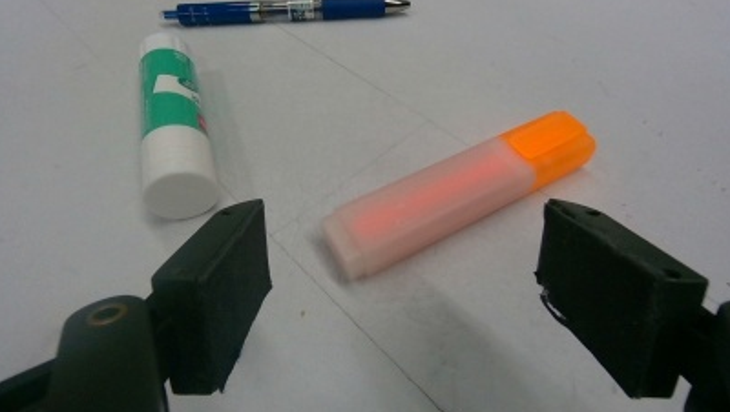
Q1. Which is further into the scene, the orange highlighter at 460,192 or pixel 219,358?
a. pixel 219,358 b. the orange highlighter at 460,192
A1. b

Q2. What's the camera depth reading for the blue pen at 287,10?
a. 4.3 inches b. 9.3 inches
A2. b

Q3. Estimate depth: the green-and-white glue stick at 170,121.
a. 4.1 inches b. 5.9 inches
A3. b

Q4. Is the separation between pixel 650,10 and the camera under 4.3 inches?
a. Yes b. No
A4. b

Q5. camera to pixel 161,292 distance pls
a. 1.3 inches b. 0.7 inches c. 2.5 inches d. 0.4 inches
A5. c

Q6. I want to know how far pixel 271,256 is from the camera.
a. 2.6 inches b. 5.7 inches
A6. b

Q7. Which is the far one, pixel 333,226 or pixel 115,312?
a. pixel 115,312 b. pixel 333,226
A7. b

